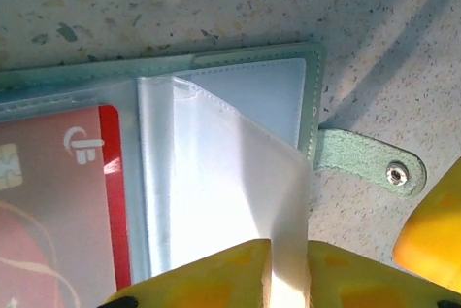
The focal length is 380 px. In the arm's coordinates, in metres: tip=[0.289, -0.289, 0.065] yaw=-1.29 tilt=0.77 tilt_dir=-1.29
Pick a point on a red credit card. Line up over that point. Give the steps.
Red credit card: pixel (49, 230)
Where the gripper would land: (279, 254)
Gap right in the image ≈ -0.041 m
Gap up in the image ≈ 0.006 m
Image right, in the arm's axes = (cos(yaw), sin(yaw)) = (cos(-1.29), sin(-1.29)) = (0.277, -0.961)
Image up, in the arm's axes = (-sin(yaw), cos(yaw)) = (0.961, 0.277)
Move = gap right × image right + gap up × image up = -0.041 × (0.277, -0.961) + 0.006 × (0.961, 0.277) = (-0.006, 0.041) m
Target = tip + move = (0.289, -0.289) + (-0.006, 0.041) = (0.283, -0.248) m
Distance to move = √((-0.006)² + 0.041²) = 0.041 m
Already lined up (within 0.02 m)? 0.041 ≥ 0.02, so no
